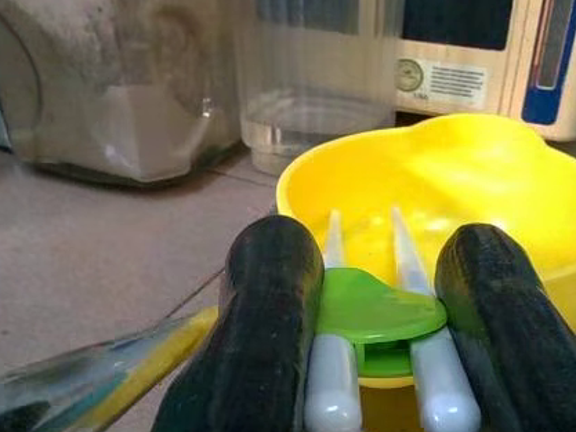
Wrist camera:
The range from the camera to the surface at column 504, row 152 is 8in.
Taking depth into account, the surface at column 491, row 247 and the surface at column 97, row 202 are 10in apart.
The distance from the camera to the surface at column 87, row 203 is 12in.
Of the surface at column 491, row 247 and the surface at column 97, row 202, the one in front from the camera's view is the surface at column 491, row 247.
Looking through the camera, the surface at column 346, row 315 is about 4in away.
The straight-line distance between the surface at column 504, row 152 and the surface at column 346, row 100 is 4in.
